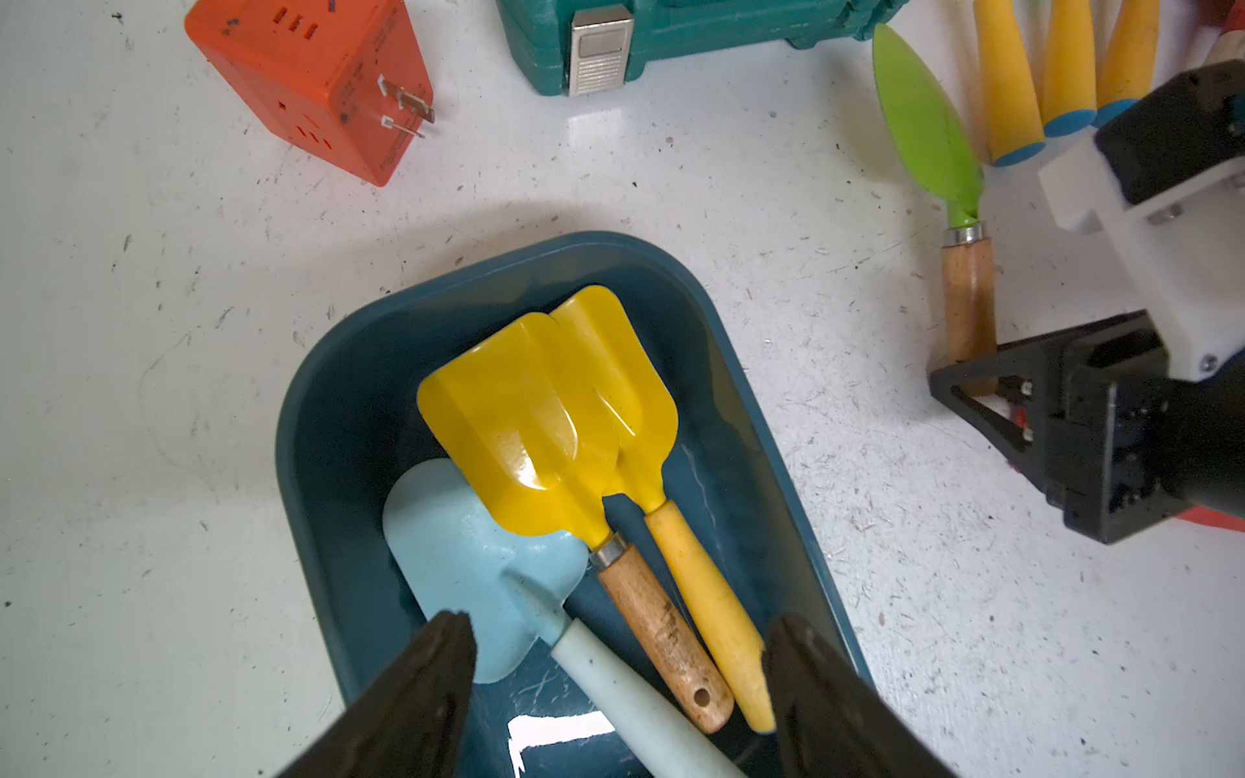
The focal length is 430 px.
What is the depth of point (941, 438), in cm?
25.5
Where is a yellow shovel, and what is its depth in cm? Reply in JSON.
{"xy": [512, 409], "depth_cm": 18.8}
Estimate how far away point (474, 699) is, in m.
0.196
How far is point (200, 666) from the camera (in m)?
0.185
